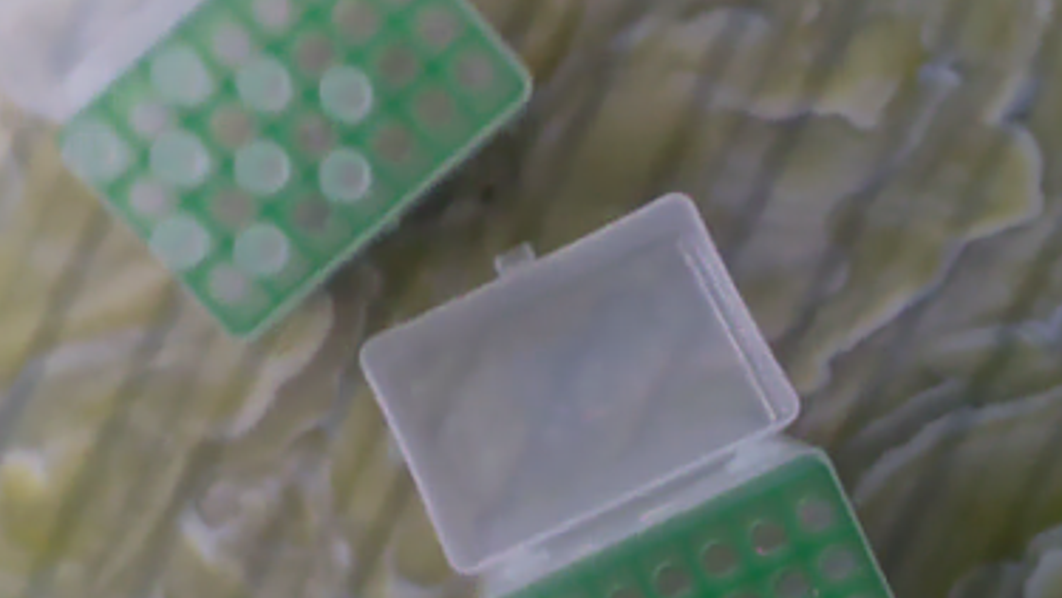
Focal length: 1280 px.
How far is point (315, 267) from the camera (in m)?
0.389
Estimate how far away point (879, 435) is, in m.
0.536
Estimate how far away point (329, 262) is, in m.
0.390
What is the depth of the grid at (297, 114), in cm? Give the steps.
True size: about 8.3 cm
Endpoints: (201, 7), (392, 220)
Size in pixels = sqrt((392 - 201)^2 + (220 - 7)^2) = 286 px
Depth = focal length * true size / size in pixels = 1280 * 8.3 / 286 = 37.1 cm
